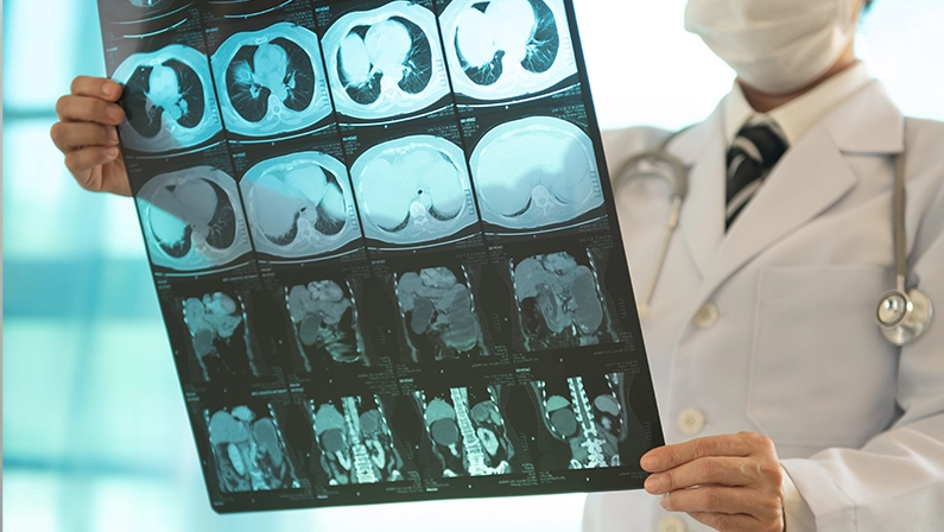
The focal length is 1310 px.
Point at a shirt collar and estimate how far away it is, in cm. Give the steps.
Location: (797, 107)
Endpoints: (724, 126), (870, 81)
Size in the image = sqrt((870 - 724)^2 + (126 - 81)^2) = 153 px
True size ≈ 14.2 cm
Distance = focal length * true size / size in the image = 1310 * 14.2 / 153 = 121.6 cm
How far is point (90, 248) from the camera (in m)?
1.60
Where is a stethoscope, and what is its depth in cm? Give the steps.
Location: (892, 305)
Endpoints: (614, 175), (930, 298)
Size in the image = sqrt((930 - 614)^2 + (298 - 175)^2) = 339 px
True size ≈ 27.9 cm
Distance = focal length * true size / size in the image = 1310 * 27.9 / 339 = 107.8 cm
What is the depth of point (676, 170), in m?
1.27
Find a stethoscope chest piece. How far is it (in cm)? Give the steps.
Location: (904, 315)
Endpoints: (884, 335), (925, 295)
Size in the image = sqrt((925 - 884)^2 + (335 - 295)^2) = 57 px
True size ≈ 4.7 cm
Distance = focal length * true size / size in the image = 1310 * 4.7 / 57 = 108.0 cm
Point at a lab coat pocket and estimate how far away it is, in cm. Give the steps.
Location: (822, 356)
Endpoints: (819, 266), (824, 447)
Size in the image = sqrt((824 - 819)^2 + (447 - 266)^2) = 181 px
True size ≈ 15.5 cm
Distance = focal length * true size / size in the image = 1310 * 15.5 / 181 = 112.2 cm
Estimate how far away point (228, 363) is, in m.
1.09
